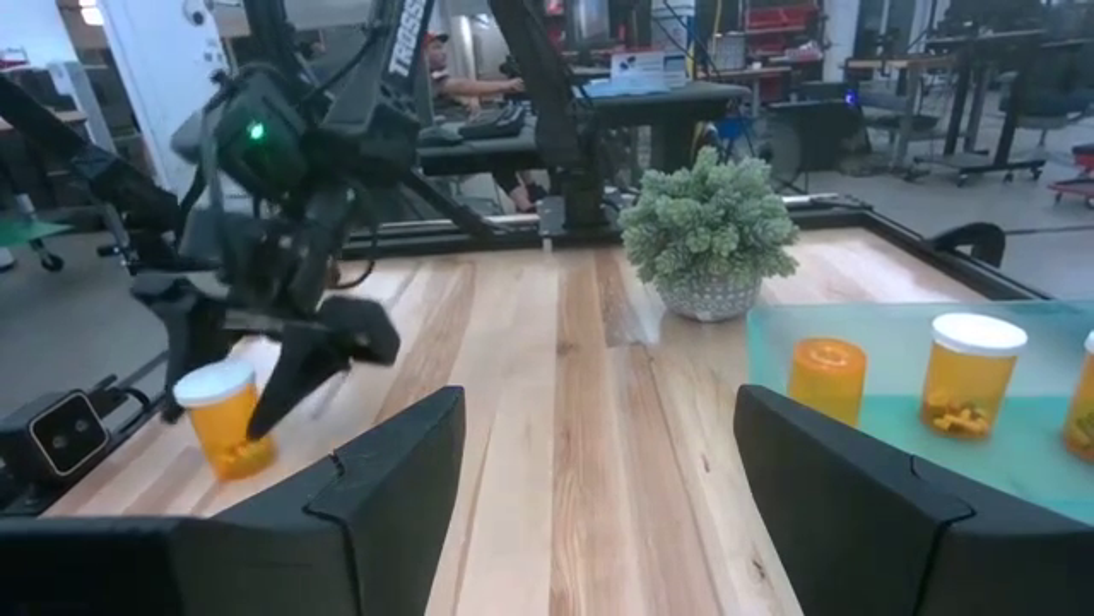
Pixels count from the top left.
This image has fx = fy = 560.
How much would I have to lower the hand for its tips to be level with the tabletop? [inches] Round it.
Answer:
7 in
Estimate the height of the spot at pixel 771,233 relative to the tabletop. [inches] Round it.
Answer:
4 in
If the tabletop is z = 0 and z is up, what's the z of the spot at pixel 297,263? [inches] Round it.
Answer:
5 in
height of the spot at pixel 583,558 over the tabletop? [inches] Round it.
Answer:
0 in
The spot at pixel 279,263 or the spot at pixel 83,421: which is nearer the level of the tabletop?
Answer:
the spot at pixel 83,421
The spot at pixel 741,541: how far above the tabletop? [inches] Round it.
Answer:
0 in
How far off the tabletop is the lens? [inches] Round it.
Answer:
9 in
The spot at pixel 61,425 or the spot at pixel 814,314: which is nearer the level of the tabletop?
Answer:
the spot at pixel 61,425
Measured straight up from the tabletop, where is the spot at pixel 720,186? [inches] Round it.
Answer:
5 in
